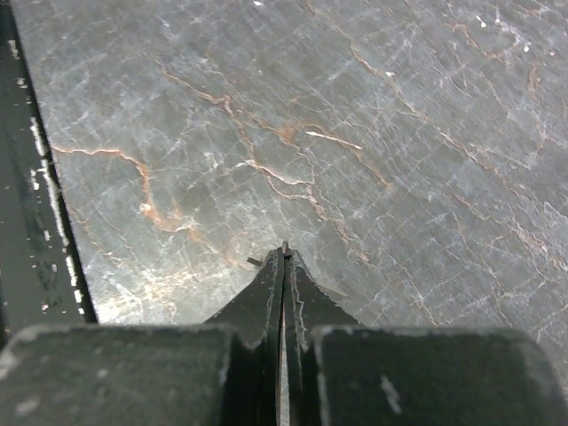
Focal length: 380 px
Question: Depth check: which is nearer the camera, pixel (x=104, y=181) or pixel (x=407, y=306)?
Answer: pixel (x=407, y=306)

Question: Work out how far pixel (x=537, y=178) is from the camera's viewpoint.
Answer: 21.2 centimetres

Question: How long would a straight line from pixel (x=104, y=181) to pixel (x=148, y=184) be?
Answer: 2.7 centimetres

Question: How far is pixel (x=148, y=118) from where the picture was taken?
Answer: 23.9 centimetres

